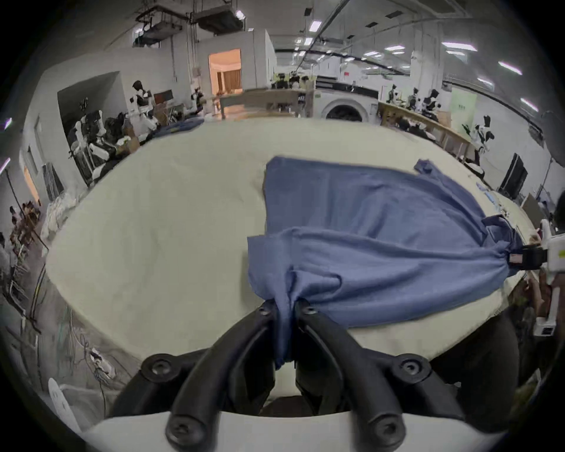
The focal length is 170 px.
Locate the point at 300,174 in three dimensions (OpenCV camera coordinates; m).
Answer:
(0.033, -0.095, 0.296)

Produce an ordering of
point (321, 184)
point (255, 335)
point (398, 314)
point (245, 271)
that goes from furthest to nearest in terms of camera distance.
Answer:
1. point (321, 184)
2. point (245, 271)
3. point (398, 314)
4. point (255, 335)

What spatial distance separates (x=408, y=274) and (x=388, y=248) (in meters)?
0.039

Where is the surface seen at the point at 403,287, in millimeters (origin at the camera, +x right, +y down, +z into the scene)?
(128, 64, 140)

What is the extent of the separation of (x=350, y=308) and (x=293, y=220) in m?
0.127

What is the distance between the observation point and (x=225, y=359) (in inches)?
1.93

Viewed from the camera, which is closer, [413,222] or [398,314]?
[398,314]

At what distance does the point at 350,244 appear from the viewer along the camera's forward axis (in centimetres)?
17.4

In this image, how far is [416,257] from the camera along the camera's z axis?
161 millimetres

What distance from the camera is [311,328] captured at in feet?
0.231

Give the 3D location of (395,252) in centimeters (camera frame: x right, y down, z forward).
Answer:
(13.1, 2.9, 16.5)

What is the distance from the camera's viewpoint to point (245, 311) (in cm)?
15.7

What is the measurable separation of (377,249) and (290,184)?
171mm

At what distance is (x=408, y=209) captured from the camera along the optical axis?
0.755ft

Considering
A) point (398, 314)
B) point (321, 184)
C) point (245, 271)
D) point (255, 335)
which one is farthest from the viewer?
point (321, 184)

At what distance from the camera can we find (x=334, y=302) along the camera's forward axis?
13.3 cm

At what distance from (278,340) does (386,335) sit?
0.123m

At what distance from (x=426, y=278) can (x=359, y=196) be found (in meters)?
0.159

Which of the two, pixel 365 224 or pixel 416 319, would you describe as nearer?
pixel 416 319

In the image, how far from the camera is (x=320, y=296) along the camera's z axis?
0.129 meters

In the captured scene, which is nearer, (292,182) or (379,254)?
(379,254)

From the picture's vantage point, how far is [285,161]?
0.339 m

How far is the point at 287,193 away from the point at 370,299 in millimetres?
189
